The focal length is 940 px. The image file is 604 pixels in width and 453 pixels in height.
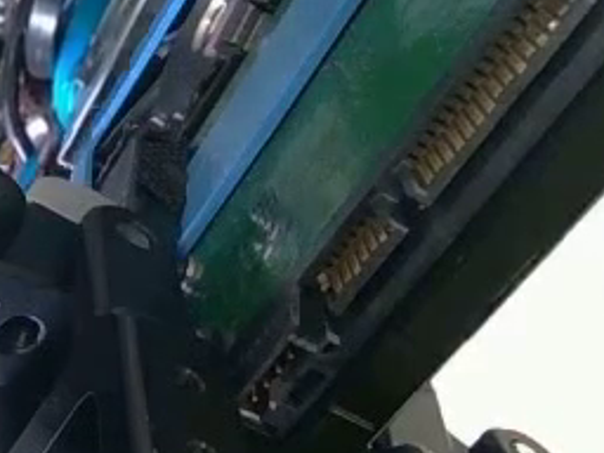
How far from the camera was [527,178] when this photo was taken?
9.4 cm

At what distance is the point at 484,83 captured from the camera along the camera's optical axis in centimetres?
9.6

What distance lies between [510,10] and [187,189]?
0.198 feet

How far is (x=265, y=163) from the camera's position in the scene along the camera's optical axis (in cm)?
12.7

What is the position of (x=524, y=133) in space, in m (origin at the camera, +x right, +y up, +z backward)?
(0.021, 0.009, -0.092)

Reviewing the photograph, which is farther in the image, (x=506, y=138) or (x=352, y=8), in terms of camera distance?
(x=352, y=8)

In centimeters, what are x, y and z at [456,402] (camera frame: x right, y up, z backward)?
(7.5, -8.7, -47.1)

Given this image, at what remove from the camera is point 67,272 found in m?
0.104

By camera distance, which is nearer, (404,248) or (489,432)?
(404,248)

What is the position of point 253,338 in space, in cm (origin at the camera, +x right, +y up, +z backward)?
(-0.6, -1.3, -11.1)

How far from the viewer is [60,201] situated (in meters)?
0.117

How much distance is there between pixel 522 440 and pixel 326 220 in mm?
40

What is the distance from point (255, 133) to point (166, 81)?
0.166 feet

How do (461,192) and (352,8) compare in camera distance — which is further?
(352,8)

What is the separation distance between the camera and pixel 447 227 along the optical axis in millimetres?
97

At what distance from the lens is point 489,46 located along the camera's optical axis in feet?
0.315

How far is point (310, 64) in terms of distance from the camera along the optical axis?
0.405 feet

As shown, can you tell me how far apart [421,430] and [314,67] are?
1.89 inches

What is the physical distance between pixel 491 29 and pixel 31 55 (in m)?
0.173

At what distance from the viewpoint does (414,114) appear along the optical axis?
0.102 meters

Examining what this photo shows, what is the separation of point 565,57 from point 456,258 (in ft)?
0.072
